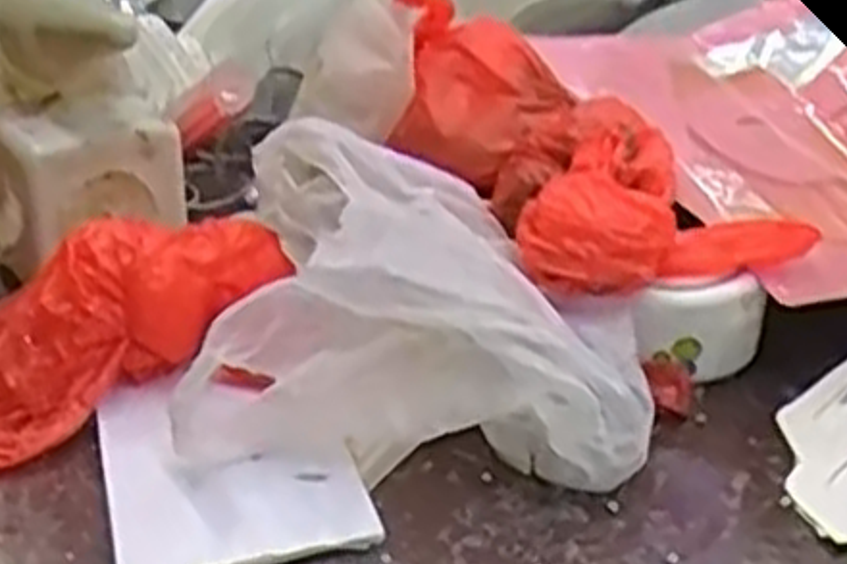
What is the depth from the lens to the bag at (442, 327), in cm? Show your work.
Opposite edges: (169, 406), (654, 406)
Actual span parallel to the image plane ≈ 26.6 cm
Apparent span = 654 - 169 = 485 px
Focal length ≈ 1270 px
Depth = focal length · actual span / apparent span = 1270 · 26.6 / 485 = 69.7 cm
